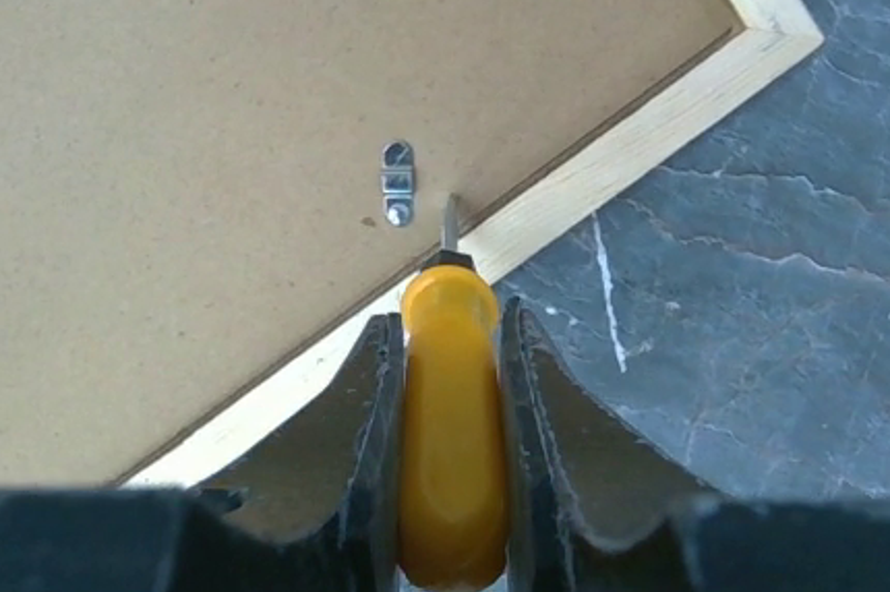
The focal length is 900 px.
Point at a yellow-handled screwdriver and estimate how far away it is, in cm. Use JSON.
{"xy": [450, 427], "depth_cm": 9.4}
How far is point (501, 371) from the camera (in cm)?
11.5
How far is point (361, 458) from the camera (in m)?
0.085
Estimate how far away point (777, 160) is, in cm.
25.1
